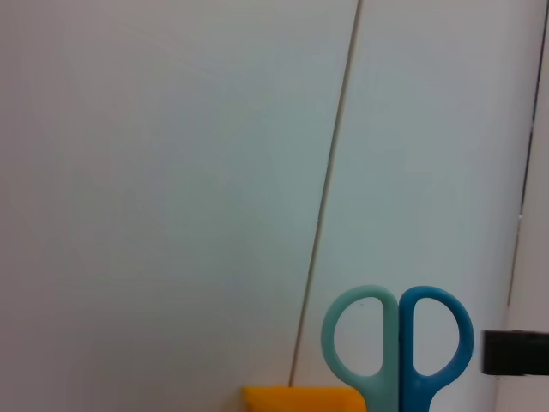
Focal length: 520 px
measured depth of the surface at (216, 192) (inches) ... 18.1
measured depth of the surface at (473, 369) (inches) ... 28.9
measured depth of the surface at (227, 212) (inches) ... 18.4
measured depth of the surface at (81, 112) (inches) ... 15.3
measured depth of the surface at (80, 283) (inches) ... 15.5
